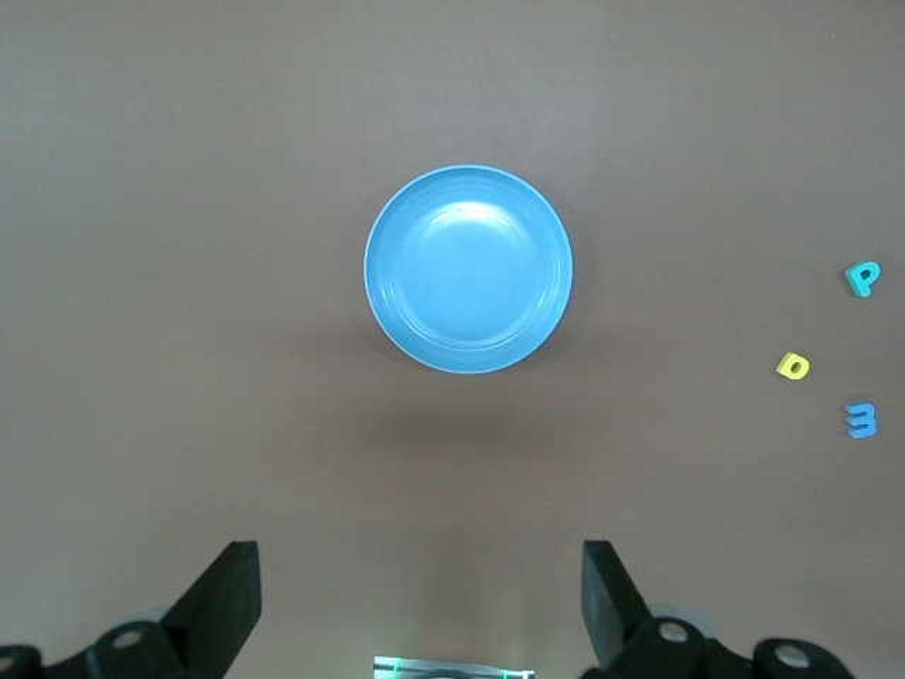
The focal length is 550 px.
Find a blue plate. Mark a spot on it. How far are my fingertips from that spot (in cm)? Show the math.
Where the fingertips would meet: pixel (422, 552), depth ≈ 16.4 cm
Blue plate: pixel (467, 255), depth ≈ 53.4 cm
Ahead = object depth - fingertip depth = 53.4 - 16.4 = 37.0 cm
Right of the fingertips ≈ 2.0 cm
Down from the fingertips ≈ -15.0 cm
Straight-line distance = sqrt(ahead^2 + right^2 + down^2) = sqrt(37.0^2 + 2.0^2 + (-15.0)^2) = 40.0 cm
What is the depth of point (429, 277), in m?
0.540
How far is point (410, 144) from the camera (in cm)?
51.5
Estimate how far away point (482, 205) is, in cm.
52.2
